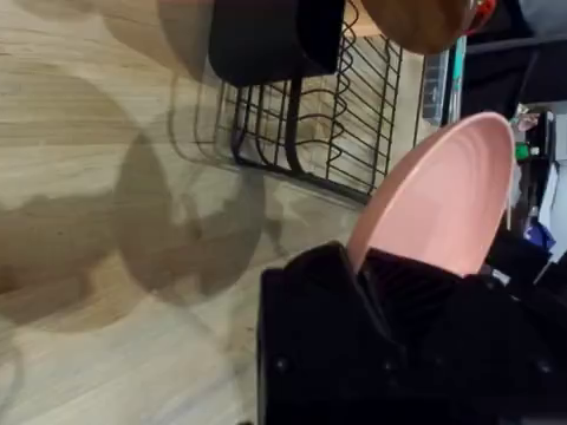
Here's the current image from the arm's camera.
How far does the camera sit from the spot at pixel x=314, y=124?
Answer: ~0.538 m
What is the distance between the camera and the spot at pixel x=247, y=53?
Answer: ~0.314 m
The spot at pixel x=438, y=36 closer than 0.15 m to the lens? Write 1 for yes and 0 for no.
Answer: 0
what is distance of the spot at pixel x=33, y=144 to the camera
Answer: ~0.265 m
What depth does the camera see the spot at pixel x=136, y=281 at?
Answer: ~0.338 m
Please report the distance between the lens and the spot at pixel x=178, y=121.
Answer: ~0.362 m
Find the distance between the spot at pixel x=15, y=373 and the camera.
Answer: ~0.265 m
